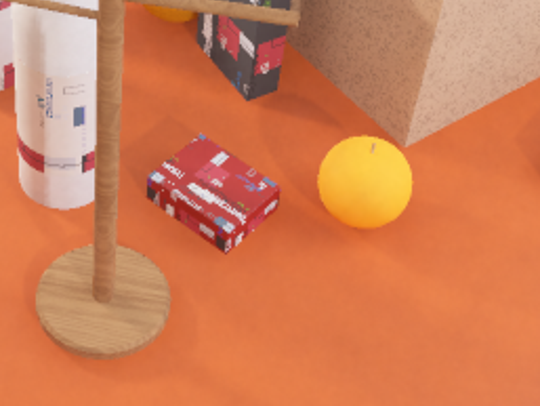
Q1. Which is further into the scene, the bottle at (57, 53) or the point at (160, 165)?
A1. point at (160, 165)

Q2. How far does the camera sit from the point at (154, 181) (millimetres)? Roughly is fine. Digits only.
A2. 1013

Q3. depth from camera for the point at (362, 184)
Report lengths in millimetres. Roughly is fine. Digits only.
A3. 989

Q4. Ranking the point at (259, 175) and the point at (89, 43) by distance from the camera, which comes out farther?
A4. point at (259, 175)

Q5. Estimate how far from the lens the point at (5, 141) is. Report lengths in millimetres. Roughly is fine. Digits only.
A5. 1059

Q6. Guess how far the point at (463, 45) is from the lens. Report lengths in millimetres. Roughly is fine. Digits only.
A6. 1052

Q7. Distance between the bottle at (57, 53) and the point at (160, 165) please
Report lengths in millimetres. Roughly is fine. Digits only.
A7. 199

Q8. The point at (89, 43) and the point at (154, 181): distance (millimetres)? Roughly is fine. Digits only.
A8. 161

